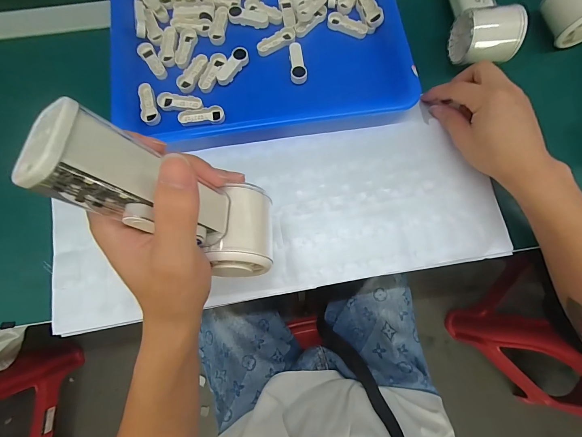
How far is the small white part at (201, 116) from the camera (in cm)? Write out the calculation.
Edges: (177, 118), (224, 113)
True size: about 5.4 cm
Apparent size = sqrt((224 - 177)^2 + (118 - 113)^2) = 47 px
Focal length: about 290 px
Distance = focal length * true size / apparent size = 290 * 5.4 / 47 = 33.3 cm
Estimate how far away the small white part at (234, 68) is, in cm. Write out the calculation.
Edges: (246, 49), (219, 85)
True size: about 5.2 cm
Apparent size = sqrt((246 - 219)^2 + (85 - 49)^2) = 45 px
Distance = focal length * true size / apparent size = 290 * 5.2 / 45 = 33.5 cm
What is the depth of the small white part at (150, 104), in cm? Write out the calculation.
Edges: (141, 83), (153, 125)
True size: about 5.0 cm
Apparent size = sqrt((153 - 141)^2 + (125 - 83)^2) = 44 px
Distance = focal length * true size / apparent size = 290 * 5.0 / 44 = 33.0 cm
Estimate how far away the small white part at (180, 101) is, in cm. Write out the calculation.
Edges: (156, 101), (203, 105)
True size: about 5.4 cm
Apparent size = sqrt((203 - 156)^2 + (105 - 101)^2) = 47 px
Distance = focal length * true size / apparent size = 290 * 5.4 / 47 = 33.3 cm
